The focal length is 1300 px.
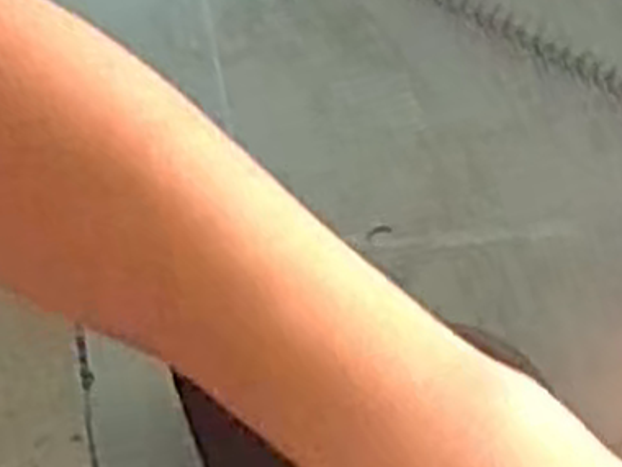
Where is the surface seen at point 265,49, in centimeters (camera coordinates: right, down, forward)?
(-1.7, -7.1, 50.1)

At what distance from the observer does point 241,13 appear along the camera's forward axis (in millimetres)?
509

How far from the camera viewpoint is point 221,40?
19.93 inches

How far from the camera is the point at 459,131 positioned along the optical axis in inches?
18.66

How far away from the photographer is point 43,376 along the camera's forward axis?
1.474 metres

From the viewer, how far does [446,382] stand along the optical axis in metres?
0.250

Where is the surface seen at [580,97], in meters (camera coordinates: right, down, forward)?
(0.101, -0.051, 0.482)

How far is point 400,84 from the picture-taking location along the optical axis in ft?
1.597

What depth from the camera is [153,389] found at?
0.437m

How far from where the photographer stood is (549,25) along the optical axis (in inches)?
19.62

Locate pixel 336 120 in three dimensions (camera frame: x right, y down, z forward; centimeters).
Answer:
(1.0, -4.2, 48.0)

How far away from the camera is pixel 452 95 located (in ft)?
1.586
